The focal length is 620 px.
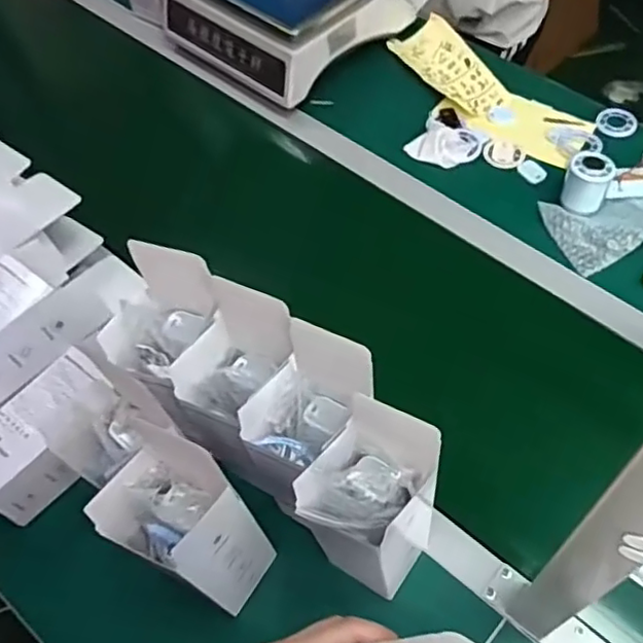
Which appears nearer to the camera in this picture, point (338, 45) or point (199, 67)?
point (338, 45)

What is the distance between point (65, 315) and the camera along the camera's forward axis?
671mm

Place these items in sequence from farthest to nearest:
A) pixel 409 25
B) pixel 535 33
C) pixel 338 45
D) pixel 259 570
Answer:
pixel 535 33 > pixel 409 25 > pixel 338 45 > pixel 259 570

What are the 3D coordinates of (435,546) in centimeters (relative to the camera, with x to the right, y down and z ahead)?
(11.4, 22.6, 59.0)

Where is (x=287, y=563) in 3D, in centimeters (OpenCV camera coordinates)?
(-3.4, 24.3, 60.5)

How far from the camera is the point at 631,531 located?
0.904 feet

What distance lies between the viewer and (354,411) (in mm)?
462

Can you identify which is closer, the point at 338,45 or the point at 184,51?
the point at 338,45

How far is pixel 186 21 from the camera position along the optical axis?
1.04 metres

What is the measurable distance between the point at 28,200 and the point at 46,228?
1.87 inches

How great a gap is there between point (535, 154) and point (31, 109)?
1471 millimetres

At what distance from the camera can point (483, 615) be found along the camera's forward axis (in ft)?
1.79

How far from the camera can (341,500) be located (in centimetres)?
47.4

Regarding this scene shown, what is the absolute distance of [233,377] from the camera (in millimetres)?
534

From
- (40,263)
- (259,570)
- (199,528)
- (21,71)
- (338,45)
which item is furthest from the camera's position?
(21,71)

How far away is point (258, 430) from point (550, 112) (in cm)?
68.7

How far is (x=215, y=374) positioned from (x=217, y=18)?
66.6 centimetres

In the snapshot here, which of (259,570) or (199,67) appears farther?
(199,67)

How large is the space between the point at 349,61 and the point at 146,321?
25.63 inches

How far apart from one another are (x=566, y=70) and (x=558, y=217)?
1515 millimetres

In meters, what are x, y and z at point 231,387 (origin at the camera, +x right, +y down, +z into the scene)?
(-0.074, 0.059, 0.543)

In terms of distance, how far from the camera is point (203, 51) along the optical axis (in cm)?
106.6

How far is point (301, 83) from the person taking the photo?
3.123ft
